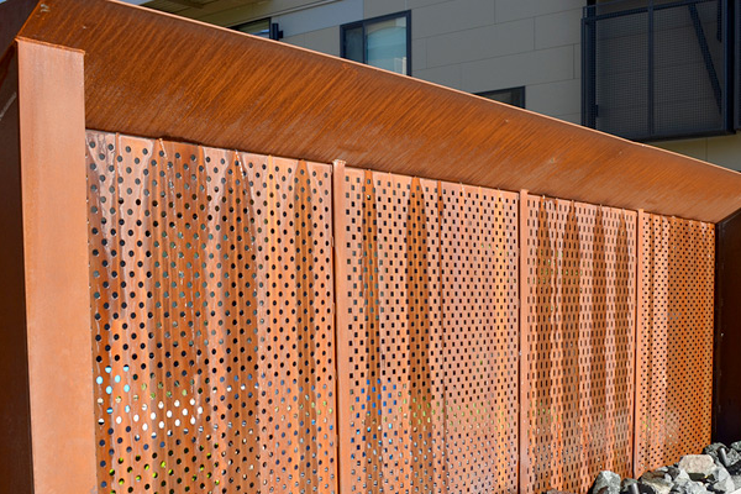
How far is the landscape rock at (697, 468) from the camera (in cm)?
825.8
